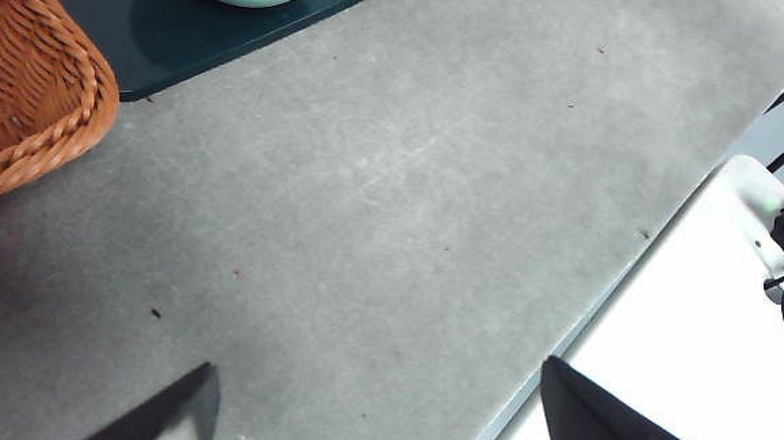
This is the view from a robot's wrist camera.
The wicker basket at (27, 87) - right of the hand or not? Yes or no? No.
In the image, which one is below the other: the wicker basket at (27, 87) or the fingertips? In the image, the fingertips are below the wicker basket at (27, 87).
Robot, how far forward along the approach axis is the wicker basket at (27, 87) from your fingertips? That'd be 7.4 inches.
